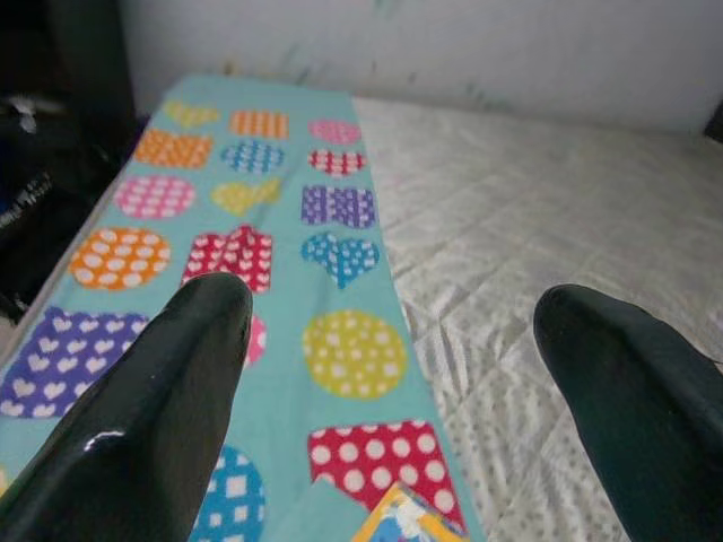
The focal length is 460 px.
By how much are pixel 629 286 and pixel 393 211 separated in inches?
16.54

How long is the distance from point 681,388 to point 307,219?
2.385 feet

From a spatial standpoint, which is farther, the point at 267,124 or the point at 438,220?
the point at 267,124

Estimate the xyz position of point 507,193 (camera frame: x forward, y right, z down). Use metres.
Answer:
(0.976, 0.301, -0.163)

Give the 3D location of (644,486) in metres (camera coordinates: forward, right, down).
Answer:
(0.069, 0.042, 0.032)

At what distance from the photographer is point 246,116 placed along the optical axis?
1054 mm

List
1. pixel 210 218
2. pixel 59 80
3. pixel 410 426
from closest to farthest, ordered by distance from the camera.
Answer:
pixel 410 426 < pixel 210 218 < pixel 59 80

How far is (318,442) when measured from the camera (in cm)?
45.9

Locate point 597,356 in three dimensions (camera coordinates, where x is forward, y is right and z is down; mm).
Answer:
(80, 40, 15)

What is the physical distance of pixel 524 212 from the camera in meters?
0.922

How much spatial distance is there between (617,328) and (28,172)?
1271mm

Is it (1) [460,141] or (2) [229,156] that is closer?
(2) [229,156]

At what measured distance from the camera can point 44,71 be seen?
0.911 m

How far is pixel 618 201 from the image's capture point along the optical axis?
1.032m

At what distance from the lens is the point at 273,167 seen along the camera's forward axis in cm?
89.2

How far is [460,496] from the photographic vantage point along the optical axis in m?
0.441

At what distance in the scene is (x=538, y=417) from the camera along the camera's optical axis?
1.739 feet

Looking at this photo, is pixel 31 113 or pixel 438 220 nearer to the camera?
pixel 438 220

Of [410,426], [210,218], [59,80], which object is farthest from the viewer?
[59,80]

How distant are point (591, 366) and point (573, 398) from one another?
0.011 m

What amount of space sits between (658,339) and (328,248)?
0.652m

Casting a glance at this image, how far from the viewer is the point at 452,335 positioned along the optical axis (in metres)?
0.614

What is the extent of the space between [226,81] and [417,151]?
54.6 centimetres
